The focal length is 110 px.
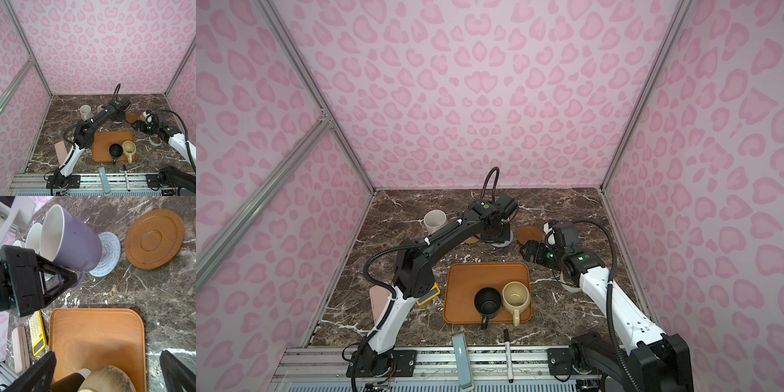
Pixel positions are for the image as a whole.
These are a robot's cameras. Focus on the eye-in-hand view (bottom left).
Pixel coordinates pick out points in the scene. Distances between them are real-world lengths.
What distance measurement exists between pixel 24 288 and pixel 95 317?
189 millimetres

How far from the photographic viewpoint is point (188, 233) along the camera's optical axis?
0.586ft

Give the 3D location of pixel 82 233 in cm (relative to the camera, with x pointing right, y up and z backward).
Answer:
(-2.3, 9.1, -17.9)

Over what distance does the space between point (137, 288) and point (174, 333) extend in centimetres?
10.0

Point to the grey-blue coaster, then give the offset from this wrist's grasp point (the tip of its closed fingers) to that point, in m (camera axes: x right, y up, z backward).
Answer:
(109, 253), offset (0.021, 0.143, -0.174)

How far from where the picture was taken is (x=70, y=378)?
0.778 feet

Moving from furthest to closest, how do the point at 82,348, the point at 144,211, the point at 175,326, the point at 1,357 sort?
the point at 1,357, the point at 82,348, the point at 144,211, the point at 175,326

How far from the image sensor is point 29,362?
0.46m

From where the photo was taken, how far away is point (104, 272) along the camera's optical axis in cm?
27.2

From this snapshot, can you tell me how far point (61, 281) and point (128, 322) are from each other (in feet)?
0.49

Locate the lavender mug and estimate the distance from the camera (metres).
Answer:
(70,241), 0.166 metres

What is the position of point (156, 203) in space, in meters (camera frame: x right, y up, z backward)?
(0.120, 0.173, -0.215)

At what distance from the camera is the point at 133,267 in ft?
0.77

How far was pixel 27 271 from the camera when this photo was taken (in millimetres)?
119

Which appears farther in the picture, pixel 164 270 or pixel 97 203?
pixel 97 203

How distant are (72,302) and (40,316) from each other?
0.17 metres

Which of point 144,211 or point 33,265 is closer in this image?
point 33,265

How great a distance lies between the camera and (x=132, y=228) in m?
0.23

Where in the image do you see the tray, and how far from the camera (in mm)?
(97, 331), 276 mm

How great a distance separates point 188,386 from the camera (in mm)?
58
